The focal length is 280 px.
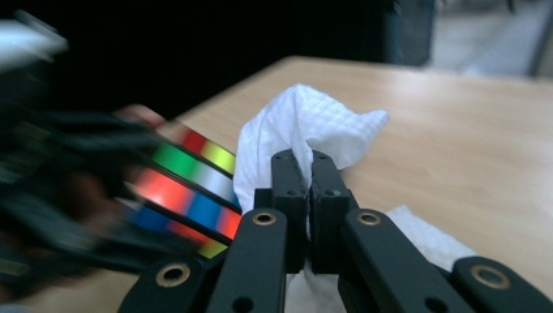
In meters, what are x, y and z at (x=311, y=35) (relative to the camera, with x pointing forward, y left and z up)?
(1.439, -0.181, 0.613)

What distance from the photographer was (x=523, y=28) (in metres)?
2.136

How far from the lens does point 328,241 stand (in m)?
0.077

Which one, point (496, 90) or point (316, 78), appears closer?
point (496, 90)

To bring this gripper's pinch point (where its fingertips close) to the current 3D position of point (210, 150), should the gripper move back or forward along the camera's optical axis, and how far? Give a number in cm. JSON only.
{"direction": "forward", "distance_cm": 5.1}

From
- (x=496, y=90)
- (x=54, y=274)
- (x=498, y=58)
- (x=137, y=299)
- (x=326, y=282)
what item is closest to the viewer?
(x=137, y=299)

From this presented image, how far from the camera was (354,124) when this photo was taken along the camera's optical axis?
108mm

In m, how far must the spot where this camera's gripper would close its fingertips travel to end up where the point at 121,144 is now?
0.109

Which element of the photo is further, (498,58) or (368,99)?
(498,58)

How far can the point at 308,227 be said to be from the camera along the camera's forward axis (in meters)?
0.080

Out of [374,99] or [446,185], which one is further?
[374,99]

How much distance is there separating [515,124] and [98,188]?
40.9cm

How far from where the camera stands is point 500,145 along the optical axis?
0.297 m

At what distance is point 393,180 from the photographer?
29.0cm

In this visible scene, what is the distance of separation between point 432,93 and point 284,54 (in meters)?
1.142

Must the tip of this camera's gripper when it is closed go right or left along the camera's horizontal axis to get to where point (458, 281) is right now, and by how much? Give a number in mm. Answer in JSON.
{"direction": "right", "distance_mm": 26}

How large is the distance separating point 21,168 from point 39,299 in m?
0.213

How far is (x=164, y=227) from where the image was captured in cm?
12.9

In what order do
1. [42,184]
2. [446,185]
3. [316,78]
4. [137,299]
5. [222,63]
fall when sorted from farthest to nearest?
1. [222,63]
2. [316,78]
3. [446,185]
4. [42,184]
5. [137,299]

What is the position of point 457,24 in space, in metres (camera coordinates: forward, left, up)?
(2.525, -1.631, 1.188)

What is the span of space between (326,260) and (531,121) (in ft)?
1.206

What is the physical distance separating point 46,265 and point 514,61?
2.347 meters

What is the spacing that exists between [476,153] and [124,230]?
1.078 ft

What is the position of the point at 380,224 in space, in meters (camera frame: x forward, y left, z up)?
(0.066, -0.025, -0.016)

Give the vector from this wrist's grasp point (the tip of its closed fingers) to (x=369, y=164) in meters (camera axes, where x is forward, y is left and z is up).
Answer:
(0.204, -0.096, -0.003)

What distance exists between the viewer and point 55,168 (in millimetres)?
150

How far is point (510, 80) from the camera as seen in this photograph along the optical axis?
1.292 ft
